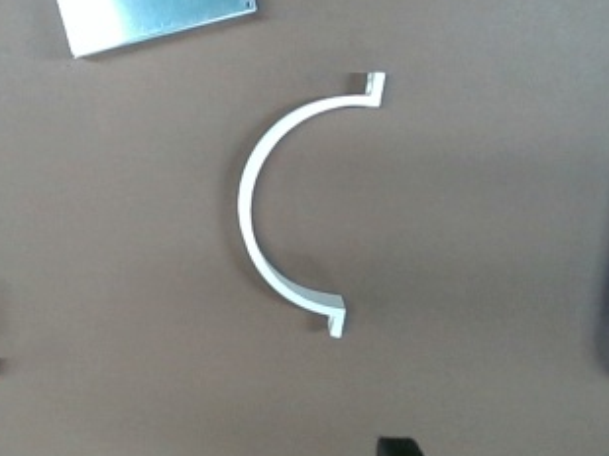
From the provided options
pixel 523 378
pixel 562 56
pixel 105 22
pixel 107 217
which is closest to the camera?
pixel 105 22

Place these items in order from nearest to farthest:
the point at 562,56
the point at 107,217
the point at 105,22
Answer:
the point at 105,22 < the point at 107,217 < the point at 562,56

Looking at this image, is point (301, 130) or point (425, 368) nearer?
point (301, 130)

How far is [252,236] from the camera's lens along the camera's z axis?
1.850ft

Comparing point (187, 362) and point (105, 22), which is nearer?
point (105, 22)

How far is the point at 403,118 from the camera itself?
1.927 feet

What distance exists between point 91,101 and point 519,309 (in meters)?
0.37

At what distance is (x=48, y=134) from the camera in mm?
543

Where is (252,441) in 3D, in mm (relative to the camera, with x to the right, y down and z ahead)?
(-44, 171, 622)

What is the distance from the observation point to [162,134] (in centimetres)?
55.8

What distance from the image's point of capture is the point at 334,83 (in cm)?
57.2

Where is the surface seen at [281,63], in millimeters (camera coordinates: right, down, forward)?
(-18, -122, 562)

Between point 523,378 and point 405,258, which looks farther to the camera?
point 523,378

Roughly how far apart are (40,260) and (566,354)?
427 millimetres

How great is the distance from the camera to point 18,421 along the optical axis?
58.4 centimetres

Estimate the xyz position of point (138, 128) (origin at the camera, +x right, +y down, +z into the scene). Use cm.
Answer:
(-12.4, -7.4, 55.3)

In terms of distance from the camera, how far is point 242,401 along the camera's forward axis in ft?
2.01

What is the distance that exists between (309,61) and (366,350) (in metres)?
0.23

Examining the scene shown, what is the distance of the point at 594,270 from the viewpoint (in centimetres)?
64.2

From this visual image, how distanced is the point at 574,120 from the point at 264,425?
339 millimetres

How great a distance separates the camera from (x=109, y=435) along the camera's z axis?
59.9 centimetres

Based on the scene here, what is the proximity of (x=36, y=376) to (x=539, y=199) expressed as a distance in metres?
0.42

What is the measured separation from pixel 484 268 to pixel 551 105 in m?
0.14
